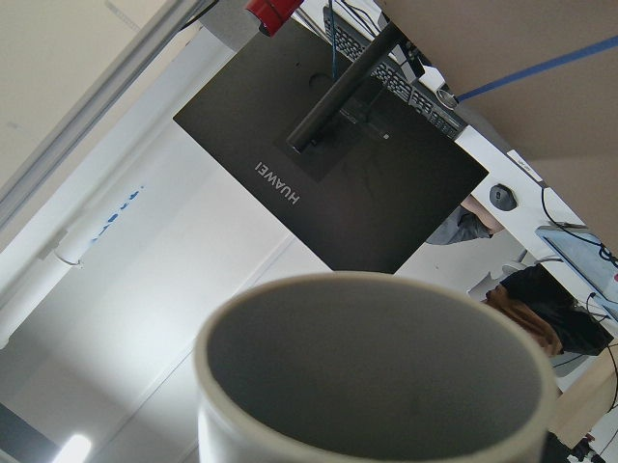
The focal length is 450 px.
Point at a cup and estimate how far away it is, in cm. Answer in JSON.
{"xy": [340, 367], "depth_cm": 15.3}
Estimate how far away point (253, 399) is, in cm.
14.0
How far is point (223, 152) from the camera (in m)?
0.848
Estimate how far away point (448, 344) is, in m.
0.137
